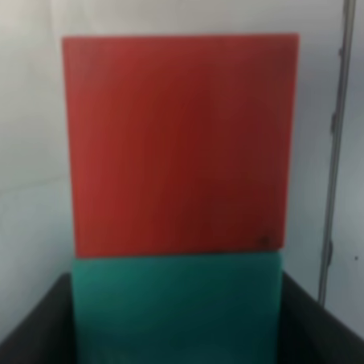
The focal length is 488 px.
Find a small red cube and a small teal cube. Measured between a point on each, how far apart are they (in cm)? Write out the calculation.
Small red cube: at (177, 139), depth ~ 8.7 cm
Small teal cube: at (173, 308), depth ~ 9.5 cm
Difference in the image plane ~ 3.2 cm
Depth difference = 9.5 - 8.7 = 0.8 cm
Straight-line distance = sqrt(difference in the image plane**2 + depth difference**2) = sqrt(3.2**2 + 0.8**2) = 3.3 cm
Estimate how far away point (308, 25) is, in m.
0.119
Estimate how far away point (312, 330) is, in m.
0.096
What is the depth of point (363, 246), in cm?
13.9
